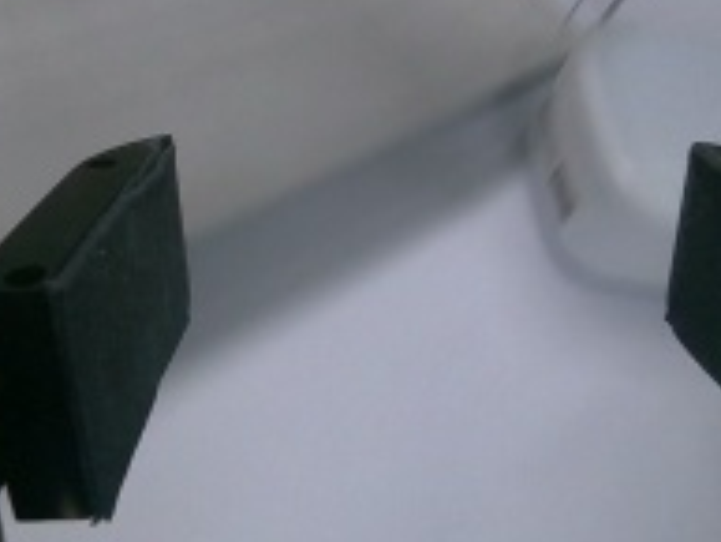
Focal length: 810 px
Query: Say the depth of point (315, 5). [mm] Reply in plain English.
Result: From the lens, point (315, 5) is about 391mm away.
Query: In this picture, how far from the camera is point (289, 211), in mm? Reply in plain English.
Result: From the look of it, point (289, 211) is 340mm from the camera.
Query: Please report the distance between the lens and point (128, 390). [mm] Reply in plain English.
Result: The photo places point (128, 390) at a depth of 90mm.
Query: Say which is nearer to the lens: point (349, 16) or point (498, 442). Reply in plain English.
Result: Of point (498, 442) and point (349, 16), the one nearer the lens is point (498, 442).
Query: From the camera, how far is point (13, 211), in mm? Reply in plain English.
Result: The depth of point (13, 211) is 288mm.
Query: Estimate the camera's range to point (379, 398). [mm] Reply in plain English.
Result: Point (379, 398) has a depth from the camera of 309mm.
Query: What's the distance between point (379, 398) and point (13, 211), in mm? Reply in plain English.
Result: Point (379, 398) and point (13, 211) sit about 148mm from each other.
